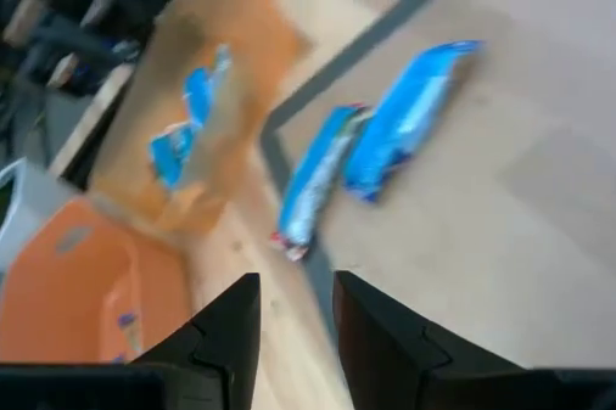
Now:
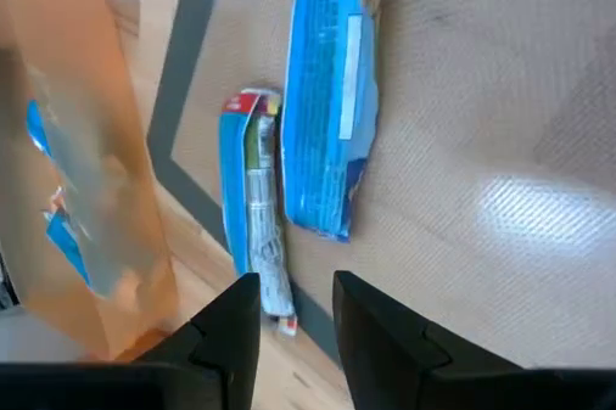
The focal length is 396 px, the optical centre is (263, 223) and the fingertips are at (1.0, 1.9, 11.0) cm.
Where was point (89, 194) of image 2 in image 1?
[206, 133]
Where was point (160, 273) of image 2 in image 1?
[214, 202]
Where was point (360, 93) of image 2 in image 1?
[425, 113]
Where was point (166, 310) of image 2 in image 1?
[201, 228]
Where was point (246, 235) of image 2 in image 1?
[310, 175]
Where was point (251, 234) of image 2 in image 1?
[314, 175]
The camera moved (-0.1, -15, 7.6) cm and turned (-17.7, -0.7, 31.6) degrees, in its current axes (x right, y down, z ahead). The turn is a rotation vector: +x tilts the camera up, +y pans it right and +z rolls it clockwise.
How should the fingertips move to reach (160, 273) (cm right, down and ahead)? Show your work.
Same point in image 1: (214, 202)
Lens distortion: small
Corrected for the turn = (214, 202) rotated by (17.7, 0.7, -31.6) degrees = (178, 110)
Shift in y = 110 - 273 = -163 px
Pixels from centre = 110 - 223 = -113 px
Depth = (focal length × move down - pixels from centre × move ahead) / shift = (396 × (-15) - (-113) × 7.6) / (-163) = (-5940 - (-858.8)) / (-163) = -5081.2 / (-163) = 31.2 cm
Right of the camera = (x - centre x) × depth / focal length = (160 - 263) × 31.2 / 396 = -8.1 cm
Down from the camera = (y - centre y) × depth / focal length = (273 - 223) × 31.2 / 396 = 3.9 cm
From the fingertips = (right, down, depth) - fingertips = (-8.1, 3.9, 31.2) - (1.0, 1.9, 11.0) = (-9.1, 2.0, 20.2) cm
Between the fingers? no
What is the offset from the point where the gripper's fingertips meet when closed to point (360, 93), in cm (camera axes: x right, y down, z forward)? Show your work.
Same point in image 1: (425, 113)
Lens distortion: small
Corrected for the turn = (425, 113) rotated by (17.7, 0.7, -31.6) degrees = (327, -121)
Shift in y = -121 - 93 = -214 px
Pixels from centre = -121 - 223 = -344 px
Depth = (focal length × move down - pixels from centre × move ahead) / shift = (396 × (-15) - (-344) × 7.6) / (-214) = (-5940 - (-2614.4)) / (-214) = -3325.6 / (-214) = 15.5 cm
Right of the camera = (x - centre x) × depth / focal length = (360 - 263) × 15.5 / 396 = 3.8 cm
Down from the camera = (y - centre y) × depth / focal length = (93 - 223) × 15.5 / 396 = -5.1 cm
From the fingertips = (right, down, depth) - fingertips = (3.8, -5.1, 15.5) - (1.0, 1.9, 11.0) = (2.8, -7.0, 4.5) cm
Between the fingers? no
